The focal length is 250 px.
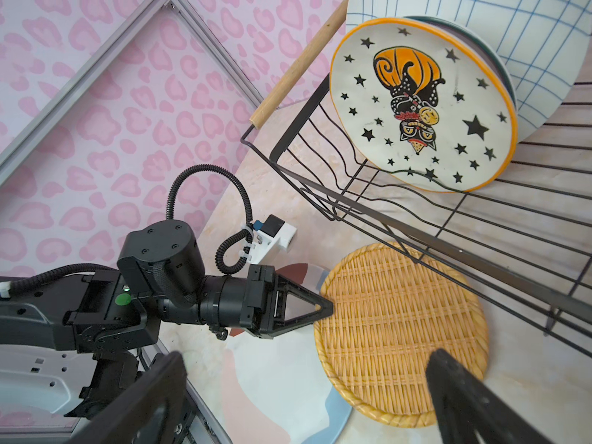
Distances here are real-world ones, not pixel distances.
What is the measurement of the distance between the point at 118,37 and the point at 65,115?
21.6cm

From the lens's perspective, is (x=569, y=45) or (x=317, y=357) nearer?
(x=569, y=45)

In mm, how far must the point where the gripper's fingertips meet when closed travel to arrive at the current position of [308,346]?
277

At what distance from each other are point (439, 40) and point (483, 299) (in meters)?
0.231

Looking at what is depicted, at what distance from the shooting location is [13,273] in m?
0.560

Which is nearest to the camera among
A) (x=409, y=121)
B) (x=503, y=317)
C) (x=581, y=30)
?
(x=581, y=30)

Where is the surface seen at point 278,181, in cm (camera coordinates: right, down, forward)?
(-4.2, -9.1, 61.1)

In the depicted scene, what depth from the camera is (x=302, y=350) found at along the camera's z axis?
0.349m

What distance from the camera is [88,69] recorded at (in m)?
0.579

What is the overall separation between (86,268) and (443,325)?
406 mm

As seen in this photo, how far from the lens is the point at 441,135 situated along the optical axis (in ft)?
0.895

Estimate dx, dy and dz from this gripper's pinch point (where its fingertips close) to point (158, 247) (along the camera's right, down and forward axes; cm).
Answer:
(-13.7, -2.7, 15.6)

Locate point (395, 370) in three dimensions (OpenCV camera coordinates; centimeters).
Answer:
(10.4, 14.5, 25.5)

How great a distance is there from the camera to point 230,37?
2.406ft

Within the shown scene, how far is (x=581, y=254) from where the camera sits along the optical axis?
0.220m

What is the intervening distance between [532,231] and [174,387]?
336 mm

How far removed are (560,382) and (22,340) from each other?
1.613 feet

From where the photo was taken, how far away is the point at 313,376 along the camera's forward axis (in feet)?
1.053

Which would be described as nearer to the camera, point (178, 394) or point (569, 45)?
point (178, 394)

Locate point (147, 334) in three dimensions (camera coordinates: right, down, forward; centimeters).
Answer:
(-16.3, 11.6, 27.9)

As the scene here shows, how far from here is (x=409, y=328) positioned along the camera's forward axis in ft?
0.881

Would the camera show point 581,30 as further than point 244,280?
No

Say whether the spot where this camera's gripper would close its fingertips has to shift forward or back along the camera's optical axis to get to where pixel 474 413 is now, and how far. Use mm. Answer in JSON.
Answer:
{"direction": "back", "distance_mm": 32}

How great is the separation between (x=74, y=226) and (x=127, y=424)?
733mm

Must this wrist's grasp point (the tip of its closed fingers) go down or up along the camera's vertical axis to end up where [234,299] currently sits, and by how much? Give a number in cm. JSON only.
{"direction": "down", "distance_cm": 3.3}

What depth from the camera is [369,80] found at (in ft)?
0.934

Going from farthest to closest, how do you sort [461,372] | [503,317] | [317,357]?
[317,357] → [503,317] → [461,372]
